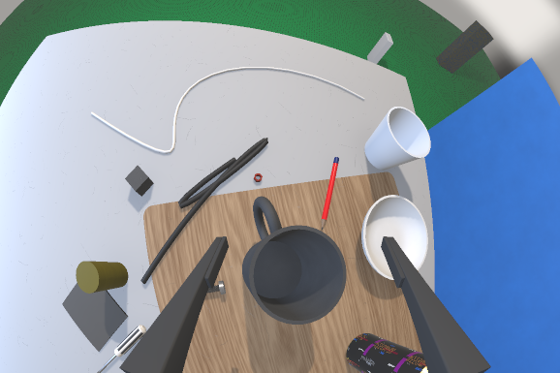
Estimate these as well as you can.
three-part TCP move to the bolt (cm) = left by 9.4, then down by 11.1, then forward by 5.6
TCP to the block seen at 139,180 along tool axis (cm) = 10.1
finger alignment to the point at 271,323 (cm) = left by 3.9, then down by 16.2
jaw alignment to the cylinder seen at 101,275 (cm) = left by 18.5, then down by 4.9
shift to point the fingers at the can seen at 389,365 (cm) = right by 8.4, then down by 15.2
